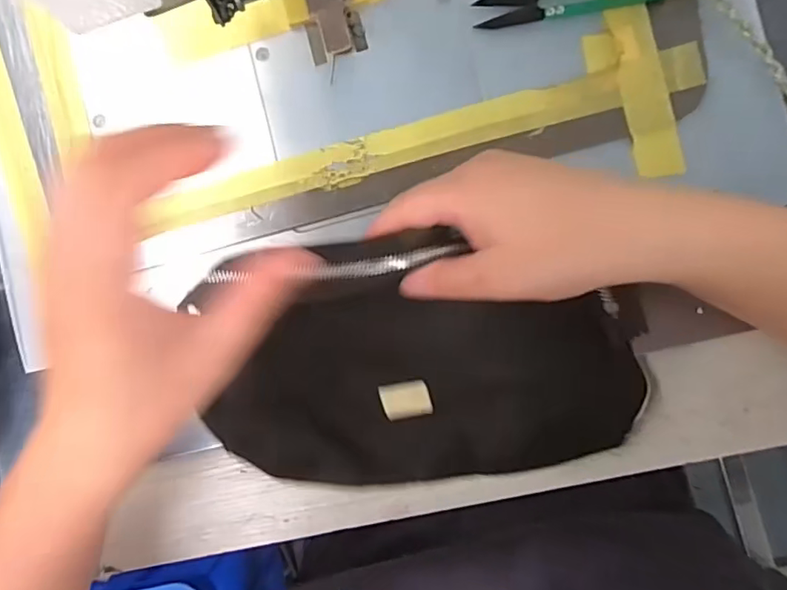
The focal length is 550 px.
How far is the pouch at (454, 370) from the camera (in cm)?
30.8
